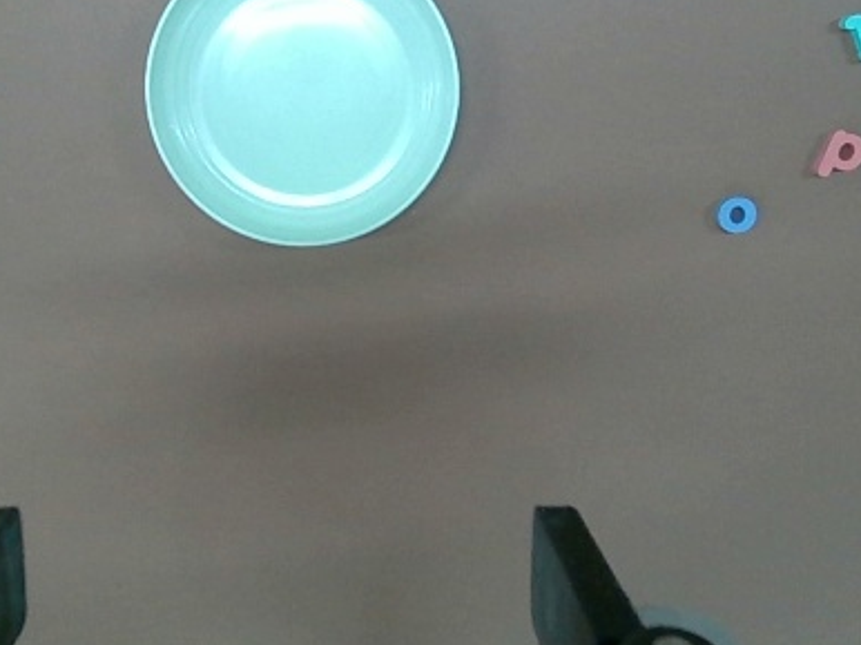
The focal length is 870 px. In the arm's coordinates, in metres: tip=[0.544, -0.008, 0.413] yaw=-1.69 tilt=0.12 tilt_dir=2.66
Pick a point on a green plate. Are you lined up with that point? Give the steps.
Green plate: at (300, 76)
Spot straight below the gripper: (344, 170)
Gap right in the picture ≈ -0.028 m
Gap up in the picture ≈ 0.061 m
Picture right, in the arm's axes = (cos(yaw), sin(yaw)) = (cos(-1.69), sin(-1.69)) = (-0.119, -0.993)
Picture up, in the arm's axes = (-sin(yaw), cos(yaw)) = (0.993, -0.119)
Move = gap right × picture right + gap up × picture up = -0.028 × (-0.119, -0.993) + 0.061 × (0.993, -0.119) = (0.064, 0.021) m
Target = tip + move = (0.544, -0.008) + (0.064, 0.021) = (0.608, 0.013) m
Distance to move = √(0.064² + 0.021²) = 0.067 m
Lined up (within 0.02 m)? 0.067 ≥ 0.02, so no
